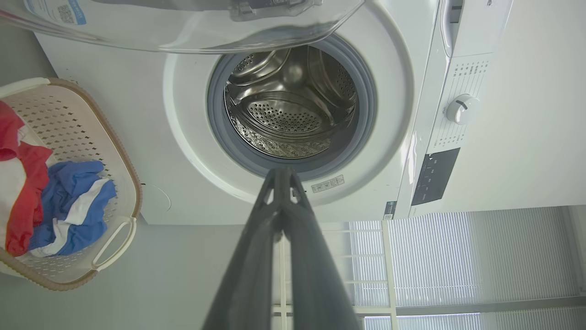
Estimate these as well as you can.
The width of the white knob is 2.3 inches.
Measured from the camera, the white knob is 16.7 inches away.
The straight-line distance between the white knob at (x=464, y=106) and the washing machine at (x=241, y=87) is 26.4 inches.
